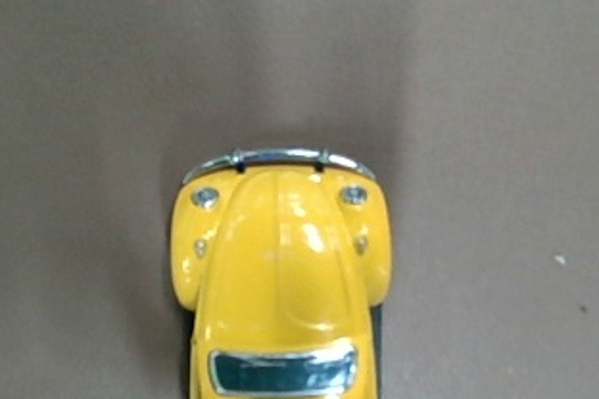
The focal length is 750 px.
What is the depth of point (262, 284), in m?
0.147
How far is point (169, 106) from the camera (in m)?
0.159
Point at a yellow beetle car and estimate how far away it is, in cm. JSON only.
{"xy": [279, 233], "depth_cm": 14.8}
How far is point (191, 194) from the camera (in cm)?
15.6
